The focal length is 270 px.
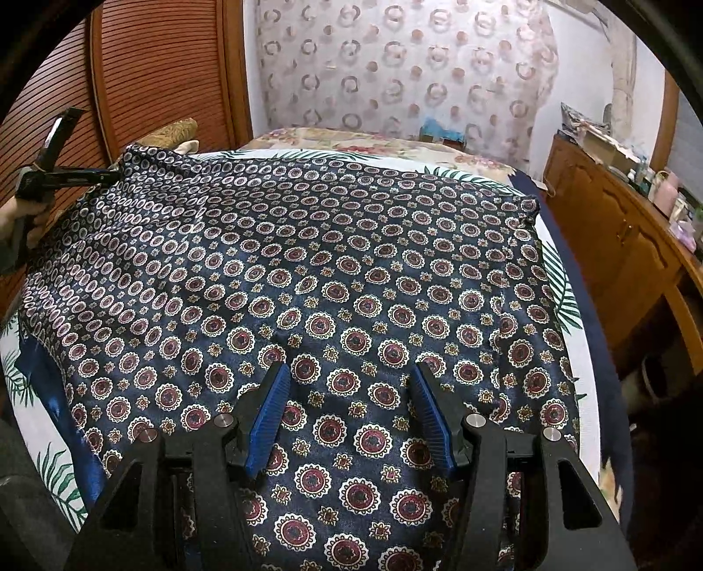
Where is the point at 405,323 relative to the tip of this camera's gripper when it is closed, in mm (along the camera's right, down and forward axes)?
(29, -24, 16)

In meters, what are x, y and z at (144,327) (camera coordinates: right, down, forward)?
(-0.128, 0.017, 0.133)

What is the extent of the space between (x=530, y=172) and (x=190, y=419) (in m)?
2.370

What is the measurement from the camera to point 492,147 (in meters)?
1.579

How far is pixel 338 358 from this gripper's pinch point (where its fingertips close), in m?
0.011

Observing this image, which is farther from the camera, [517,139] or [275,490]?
[517,139]

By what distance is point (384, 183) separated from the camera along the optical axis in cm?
24.0

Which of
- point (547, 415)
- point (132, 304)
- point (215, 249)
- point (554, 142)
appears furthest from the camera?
point (554, 142)

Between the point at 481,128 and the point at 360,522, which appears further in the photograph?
the point at 481,128

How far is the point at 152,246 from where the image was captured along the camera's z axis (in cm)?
18.5

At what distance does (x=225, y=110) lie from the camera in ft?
3.332

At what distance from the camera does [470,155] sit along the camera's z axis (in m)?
1.178

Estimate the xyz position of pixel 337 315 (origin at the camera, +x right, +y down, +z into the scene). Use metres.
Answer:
(-0.007, 0.008, 0.147)

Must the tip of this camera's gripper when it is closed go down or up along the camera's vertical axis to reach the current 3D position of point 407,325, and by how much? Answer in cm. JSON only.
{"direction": "up", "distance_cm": 2.3}

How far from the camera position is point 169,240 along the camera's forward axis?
0.624ft

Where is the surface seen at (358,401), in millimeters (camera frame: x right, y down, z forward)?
(4, 45, 115)

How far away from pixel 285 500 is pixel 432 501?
0.058m

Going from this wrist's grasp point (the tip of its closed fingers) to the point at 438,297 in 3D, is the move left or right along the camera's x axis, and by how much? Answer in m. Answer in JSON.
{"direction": "right", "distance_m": 0.052}

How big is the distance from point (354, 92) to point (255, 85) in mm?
852

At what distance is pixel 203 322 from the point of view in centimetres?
14.0

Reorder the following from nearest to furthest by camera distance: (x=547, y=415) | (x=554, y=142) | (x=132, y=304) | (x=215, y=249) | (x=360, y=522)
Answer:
(x=360, y=522)
(x=547, y=415)
(x=132, y=304)
(x=215, y=249)
(x=554, y=142)

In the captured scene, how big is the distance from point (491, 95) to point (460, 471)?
2168mm

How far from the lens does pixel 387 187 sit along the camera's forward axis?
0.774 ft

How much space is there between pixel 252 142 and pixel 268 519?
149.7 cm

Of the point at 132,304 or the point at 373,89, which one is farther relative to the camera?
the point at 373,89

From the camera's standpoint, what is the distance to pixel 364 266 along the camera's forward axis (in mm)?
173

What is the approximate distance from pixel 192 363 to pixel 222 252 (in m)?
0.089
